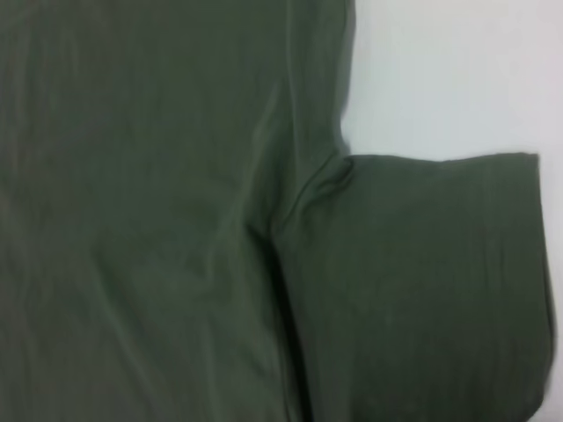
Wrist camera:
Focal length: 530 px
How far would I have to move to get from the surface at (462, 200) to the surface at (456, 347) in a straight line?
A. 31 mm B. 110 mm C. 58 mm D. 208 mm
C.
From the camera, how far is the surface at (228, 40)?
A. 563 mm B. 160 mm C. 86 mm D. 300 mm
D.
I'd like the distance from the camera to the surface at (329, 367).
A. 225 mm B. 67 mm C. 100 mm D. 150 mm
A.
